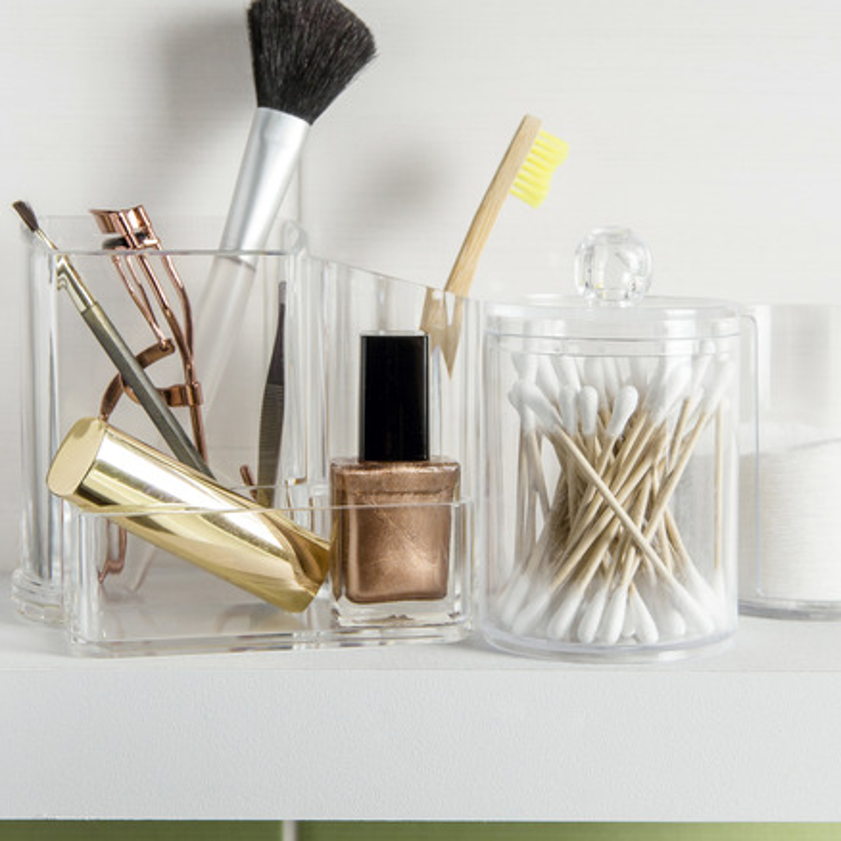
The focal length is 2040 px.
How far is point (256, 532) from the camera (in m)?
0.534
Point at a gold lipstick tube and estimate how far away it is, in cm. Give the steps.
Position in the image: (189, 515)
Edges: (60, 448), (321, 582)
Apparent size = sqrt((321 - 60)^2 + (582 - 448)^2) = 293 px
True size: about 7.6 cm
Distance = focal length * true size / apparent size = 2040 * 7.6 / 293 = 52.9 cm
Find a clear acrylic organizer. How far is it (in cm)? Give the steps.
Position in the image: (237, 448)
Edges: (25, 383), (471, 521)
Apparent size = sqrt((471 - 25)^2 + (521 - 383)^2) = 467 px
True size: about 12.6 cm
Distance = focal length * true size / apparent size = 2040 * 12.6 / 467 = 55.0 cm
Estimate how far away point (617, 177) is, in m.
0.623
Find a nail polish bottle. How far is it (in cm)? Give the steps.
Position in the image: (394, 496)
Edges: (390, 623), (398, 335)
Apparent size = sqrt((398 - 390)^2 + (623 - 335)^2) = 288 px
True size: about 7.6 cm
Distance = focal length * true size / apparent size = 2040 * 7.6 / 288 = 53.8 cm
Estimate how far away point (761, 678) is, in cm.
51.7
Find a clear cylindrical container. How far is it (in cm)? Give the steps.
Position in the image: (611, 477)
Edges: (603, 657), (623, 300)
Apparent size = sqrt((623 - 603)^2 + (657 - 300)^2) = 358 px
True size: about 9.3 cm
Distance = focal length * true size / apparent size = 2040 * 9.3 / 358 = 53.0 cm
